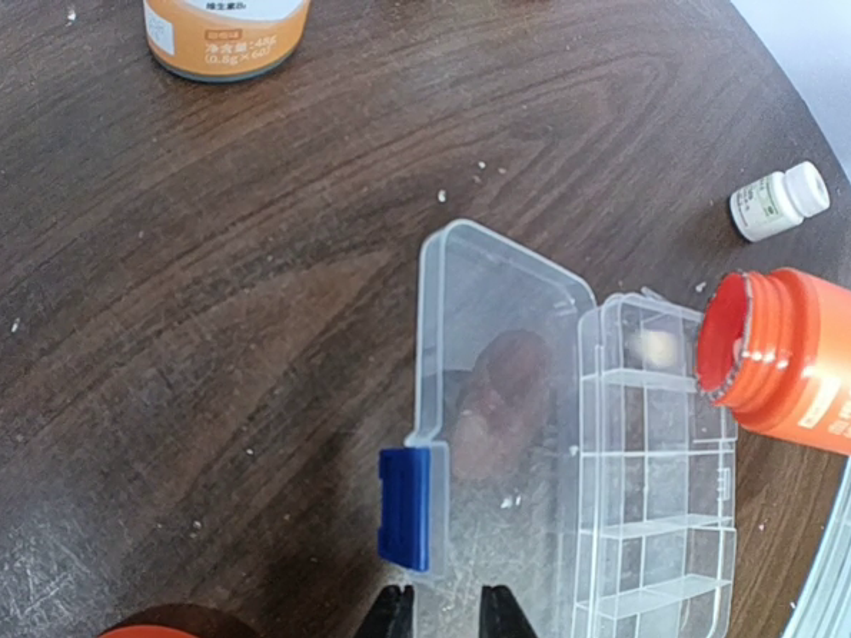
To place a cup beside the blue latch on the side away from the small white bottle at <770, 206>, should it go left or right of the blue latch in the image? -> left
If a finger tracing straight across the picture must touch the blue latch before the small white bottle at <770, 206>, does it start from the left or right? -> left
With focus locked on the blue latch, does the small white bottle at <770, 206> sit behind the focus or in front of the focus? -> behind the focus
